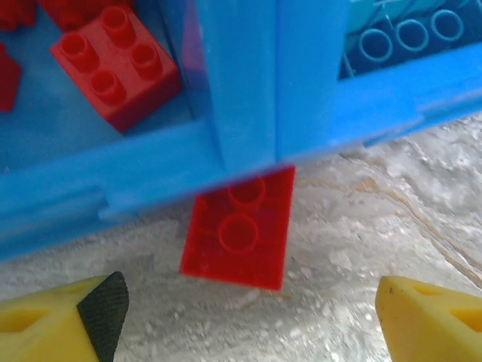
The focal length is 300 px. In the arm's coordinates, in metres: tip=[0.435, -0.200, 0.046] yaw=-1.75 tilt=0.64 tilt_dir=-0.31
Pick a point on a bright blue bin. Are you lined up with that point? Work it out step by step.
Bright blue bin: pixel (265, 105)
Where the gripper would land, going straight down: (248, 292)
Gap right in the image ≈ -0.001 m
Gap up in the image ≈ 0.041 m
Image right, in the arm's axes = (cos(yaw), sin(yaw)) = (cos(-1.75), sin(-1.75)) = (-0.178, -0.984)
Image up, in the arm's axes = (-sin(yaw), cos(yaw)) = (0.984, -0.178)
Move = gap right × image right + gap up × image up = -0.001 × (-0.178, -0.984) + 0.041 × (0.984, -0.178) = (0.041, -0.006) m
Target = tip + move = (0.435, -0.200) + (0.041, -0.006) = (0.476, -0.206) m
Length of the move = √(0.041² + (-0.006)²) = 0.041 m
Lined up (within 0.02 m)? 0.041 ≥ 0.02, so no
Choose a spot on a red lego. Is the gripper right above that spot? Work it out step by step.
Red lego: pixel (238, 229)
Where the gripper would land, going straight down: (248, 292)
Gap right in the image ≈ -0.003 m
Gap up in the image ≈ 0.020 m
Image right, in the arm's axes = (cos(yaw), sin(yaw)) = (cos(-1.75), sin(-1.75)) = (-0.178, -0.984)
Image up, in the arm's axes = (-sin(yaw), cos(yaw)) = (0.984, -0.178)
Move = gap right × image right + gap up × image up = -0.003 × (-0.178, -0.984) + 0.020 × (0.984, -0.178) = (0.020, -0.001) m
Target = tip + move = (0.435, -0.200) + (0.020, -0.001) = (0.455, -0.201) m
Length of the move = √(0.020² + (-0.001)²) = 0.02002 m
Lined up (within 0.02 m)? 0.02002 ≥ 0.02, so no
